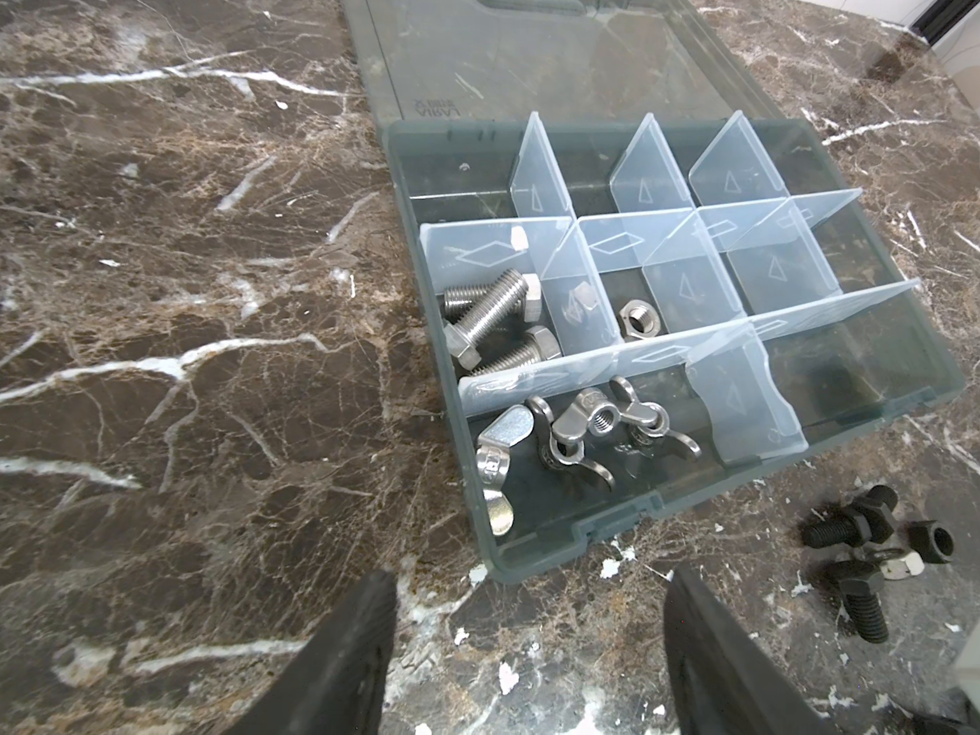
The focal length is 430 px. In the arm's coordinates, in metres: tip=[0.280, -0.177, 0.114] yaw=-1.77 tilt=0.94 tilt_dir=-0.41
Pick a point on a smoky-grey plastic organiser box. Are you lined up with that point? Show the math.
Smoky-grey plastic organiser box: at (863, 367)
Spot straight below the gripper: (459, 580)
Offset right in the image ≈ 0.271 m
Offset up in the image ≈ 0.121 m
Image right, in the arm's axes = (cos(yaw), sin(yaw)) = (cos(-1.77), sin(-1.77)) = (-0.198, -0.980)
Image up, in the arm's axes = (-sin(yaw), cos(yaw)) = (0.980, -0.198)
Move = offset right · image right + offset up · image up = 0.271 · (-0.198, -0.980) + 0.121 · (0.980, -0.198) = (0.065, -0.290) m
New position = tip + move = (0.280, -0.177) + (0.065, -0.290) = (0.345, -0.467) m
Length of the move = √(0.065² + (-0.290)²) = 0.297 m
Lined up (within 0.02 m)? 0.297 ≥ 0.02, so no
